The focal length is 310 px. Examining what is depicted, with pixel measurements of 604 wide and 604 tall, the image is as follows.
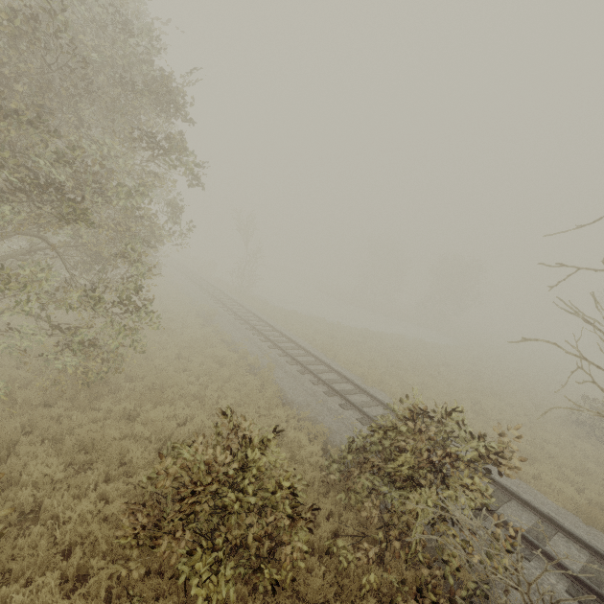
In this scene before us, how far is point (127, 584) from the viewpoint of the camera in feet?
15.9

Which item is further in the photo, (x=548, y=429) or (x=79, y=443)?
(x=548, y=429)

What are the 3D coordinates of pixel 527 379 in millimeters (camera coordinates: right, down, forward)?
(18790, 6442, 25447)

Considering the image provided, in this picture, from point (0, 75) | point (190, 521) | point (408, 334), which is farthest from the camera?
point (408, 334)

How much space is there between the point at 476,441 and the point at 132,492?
692 cm

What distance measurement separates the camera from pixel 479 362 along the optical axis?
27.1 meters

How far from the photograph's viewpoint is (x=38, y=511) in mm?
5832

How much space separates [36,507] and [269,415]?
6517mm

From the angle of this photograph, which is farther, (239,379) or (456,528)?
(239,379)

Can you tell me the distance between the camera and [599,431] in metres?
15.4

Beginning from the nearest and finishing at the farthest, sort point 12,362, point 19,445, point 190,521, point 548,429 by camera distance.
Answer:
point 190,521 → point 19,445 → point 12,362 → point 548,429

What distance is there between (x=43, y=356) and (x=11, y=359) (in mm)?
4022

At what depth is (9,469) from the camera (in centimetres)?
597

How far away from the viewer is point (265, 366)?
561 inches

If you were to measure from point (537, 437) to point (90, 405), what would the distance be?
18.1m

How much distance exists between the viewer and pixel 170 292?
81.3 feet

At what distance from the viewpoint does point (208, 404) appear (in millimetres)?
10403

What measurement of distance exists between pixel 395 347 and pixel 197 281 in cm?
2002

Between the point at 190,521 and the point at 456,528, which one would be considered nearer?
the point at 190,521

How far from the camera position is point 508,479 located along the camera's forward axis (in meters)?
9.85
